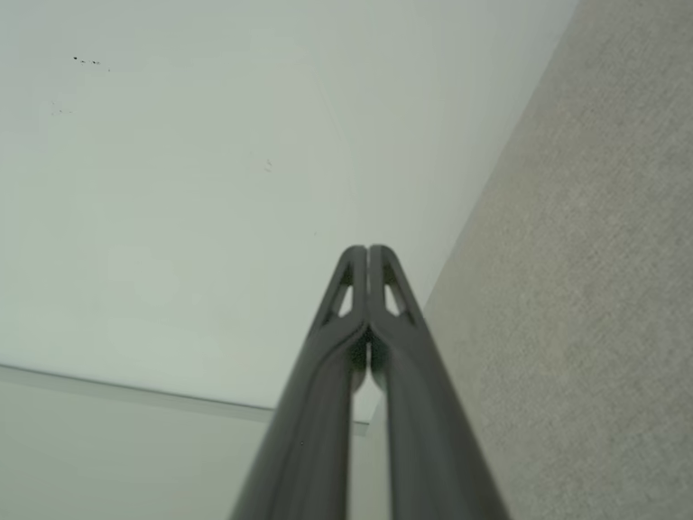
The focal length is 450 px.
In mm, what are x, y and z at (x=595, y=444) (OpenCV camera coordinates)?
(118, 87, 208)

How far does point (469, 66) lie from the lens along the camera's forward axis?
537 mm

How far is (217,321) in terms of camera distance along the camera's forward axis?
2.849 ft

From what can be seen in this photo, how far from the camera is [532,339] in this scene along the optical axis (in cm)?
27.5

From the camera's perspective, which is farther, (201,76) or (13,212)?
(13,212)

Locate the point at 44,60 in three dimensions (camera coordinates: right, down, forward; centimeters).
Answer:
(-40.6, -26.8, 58.6)

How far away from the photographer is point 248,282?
2.623 feet

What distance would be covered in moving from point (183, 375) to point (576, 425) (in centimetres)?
90.2

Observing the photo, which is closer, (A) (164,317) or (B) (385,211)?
(B) (385,211)

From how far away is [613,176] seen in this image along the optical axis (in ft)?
0.75

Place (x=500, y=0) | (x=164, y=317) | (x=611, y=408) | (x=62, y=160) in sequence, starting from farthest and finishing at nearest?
(x=164, y=317) > (x=62, y=160) > (x=500, y=0) > (x=611, y=408)

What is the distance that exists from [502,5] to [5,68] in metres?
0.66

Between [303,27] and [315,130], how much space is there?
13.3 centimetres

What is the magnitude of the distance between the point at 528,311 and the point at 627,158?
0.370 feet

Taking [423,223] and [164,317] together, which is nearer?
[423,223]

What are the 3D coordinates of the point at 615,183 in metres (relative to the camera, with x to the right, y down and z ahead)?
(0.143, -0.041, 0.227)

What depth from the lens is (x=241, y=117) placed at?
608mm

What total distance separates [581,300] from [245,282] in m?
0.64

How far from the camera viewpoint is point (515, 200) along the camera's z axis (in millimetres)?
351

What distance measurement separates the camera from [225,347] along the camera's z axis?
0.92 metres

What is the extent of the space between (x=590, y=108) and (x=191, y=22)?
0.48 metres

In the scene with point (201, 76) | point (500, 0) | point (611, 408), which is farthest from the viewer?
point (201, 76)

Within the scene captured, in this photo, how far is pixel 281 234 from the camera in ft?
2.39
